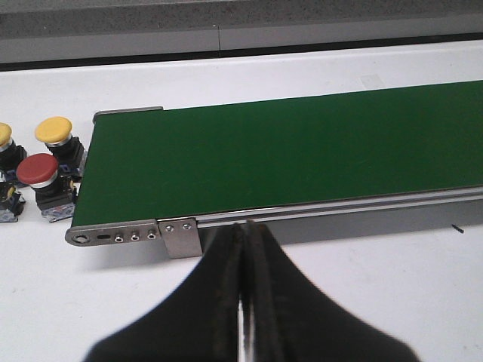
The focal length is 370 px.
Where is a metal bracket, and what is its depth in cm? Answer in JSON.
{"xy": [179, 235], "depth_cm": 34.9}
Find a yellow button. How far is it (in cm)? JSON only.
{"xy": [54, 130], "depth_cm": 40.1}
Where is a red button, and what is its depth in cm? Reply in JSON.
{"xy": [38, 169], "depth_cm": 36.6}
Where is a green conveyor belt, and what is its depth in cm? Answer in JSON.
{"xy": [216, 158], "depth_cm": 37.7}
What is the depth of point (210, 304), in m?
0.071
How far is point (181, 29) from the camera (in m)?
0.577
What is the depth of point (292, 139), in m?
0.392
